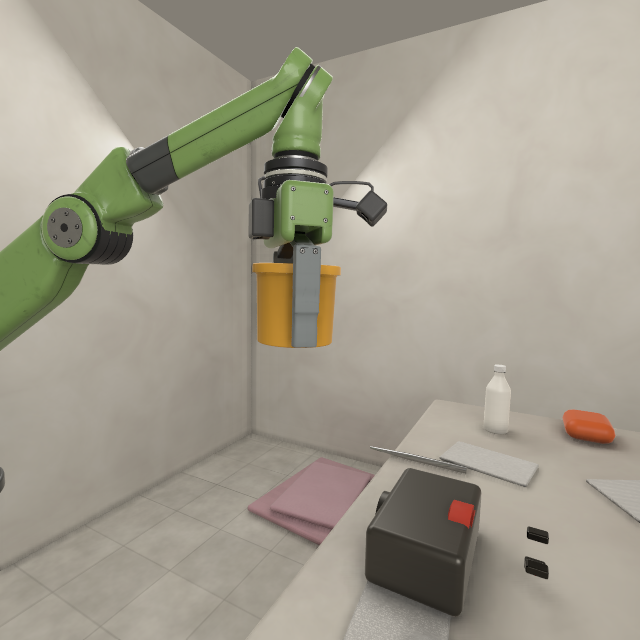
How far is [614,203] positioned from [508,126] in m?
0.644

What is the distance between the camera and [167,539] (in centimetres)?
180.5

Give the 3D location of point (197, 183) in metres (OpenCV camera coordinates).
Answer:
(-0.754, -0.840, 2.381)

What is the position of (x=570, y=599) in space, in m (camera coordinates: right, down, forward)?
(0.359, 0.400, 0.554)

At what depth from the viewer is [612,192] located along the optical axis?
1844 millimetres

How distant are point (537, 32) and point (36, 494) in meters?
3.209

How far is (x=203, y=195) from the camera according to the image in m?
2.431

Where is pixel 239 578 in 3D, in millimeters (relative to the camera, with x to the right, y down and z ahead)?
(-329, 1056, 1582)

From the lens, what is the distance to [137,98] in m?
1.989

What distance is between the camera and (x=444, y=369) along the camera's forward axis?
2.289 meters

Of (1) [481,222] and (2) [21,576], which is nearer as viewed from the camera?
(2) [21,576]

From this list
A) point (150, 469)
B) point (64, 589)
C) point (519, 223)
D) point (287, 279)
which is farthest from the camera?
point (150, 469)

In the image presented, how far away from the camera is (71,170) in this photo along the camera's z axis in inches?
68.18

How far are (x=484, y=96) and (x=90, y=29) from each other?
76.75 inches

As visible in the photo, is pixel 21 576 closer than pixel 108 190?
No

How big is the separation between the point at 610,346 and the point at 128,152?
2.231m

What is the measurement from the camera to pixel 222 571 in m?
1.617

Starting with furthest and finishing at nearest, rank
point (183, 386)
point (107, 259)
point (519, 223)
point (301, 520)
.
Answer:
point (183, 386) → point (519, 223) → point (301, 520) → point (107, 259)

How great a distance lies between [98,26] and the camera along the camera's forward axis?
179.2cm

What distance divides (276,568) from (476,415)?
42.33 inches

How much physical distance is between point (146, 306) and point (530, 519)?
1989 millimetres

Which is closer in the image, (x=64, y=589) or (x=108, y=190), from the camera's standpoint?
(x=108, y=190)

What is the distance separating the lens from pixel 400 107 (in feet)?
7.464
